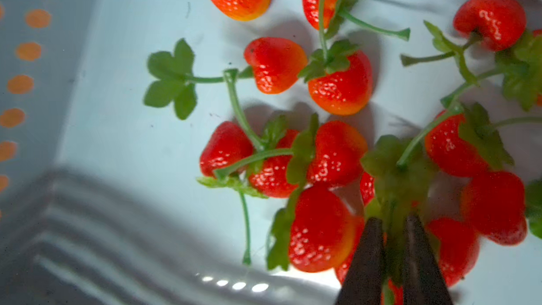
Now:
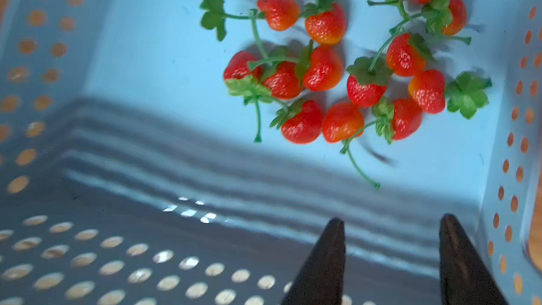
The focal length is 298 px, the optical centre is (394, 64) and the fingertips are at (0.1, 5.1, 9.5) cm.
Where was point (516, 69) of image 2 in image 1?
out of view
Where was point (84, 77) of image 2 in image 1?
[56, 144]
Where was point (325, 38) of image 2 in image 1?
[339, 108]
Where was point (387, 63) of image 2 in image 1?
[427, 155]
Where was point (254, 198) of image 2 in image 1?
out of view
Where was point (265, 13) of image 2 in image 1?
[252, 70]
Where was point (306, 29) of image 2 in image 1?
[310, 94]
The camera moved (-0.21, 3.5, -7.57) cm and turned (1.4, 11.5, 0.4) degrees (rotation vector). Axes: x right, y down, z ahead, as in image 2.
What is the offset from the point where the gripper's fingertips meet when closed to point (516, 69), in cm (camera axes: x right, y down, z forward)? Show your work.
Match in image 1: out of view, so can't triangulate
Depth by eye ≈ 19.0 cm
Right of the camera = (x − centre x) × depth ÷ focal length = (516 − 394) × 19.0 ÷ 298 = 7.8 cm
Down from the camera = (y − centre y) × depth ÷ focal length = (69 − 64) × 19.0 ÷ 298 = 0.3 cm
Offset = (right, down, depth) − fingertips = (7.8, 0.3, 19.0) − (0.1, 5.1, 9.5) = (7.7, -4.8, 9.5) cm
Would closing now pinch that exact spot? no
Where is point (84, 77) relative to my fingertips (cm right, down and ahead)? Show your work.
Match in image 1: (56, 144)
Lens distortion: small
With the camera's turn undone = (56, 144) rotated by (-1.4, -11.5, -0.4) degrees = (-128, 183)
Parallax in x = -128 − 84 = -212 px
Pixels from centre = -128 − 394 = -522 px
Depth = (focal length × move right − pixels from centre × move ahead) ÷ parallax = (298 × (-0.21) − (-522) × (-7.57)) ÷ (-212) = (-62.58 − 3951.54) ÷ (-212) = -4014.12 ÷ (-212) = 18.9 cm
Right of the camera = (x − centre x) × depth ÷ focal length = (84 − 394) × 18.9 ÷ 298 = -19.7 cm
Down from the camera = (y − centre y) × depth ÷ focal length = (77 − 64) × 18.9 ÷ 298 = 0.8 cm
Offset = (right, down, depth) − fingertips = (-19.7, 0.8, 18.9) − (0.1, 5.1, 9.5) = (-19.8, -4.3, 9.4) cm
Would closing now pinch that exact spot? no
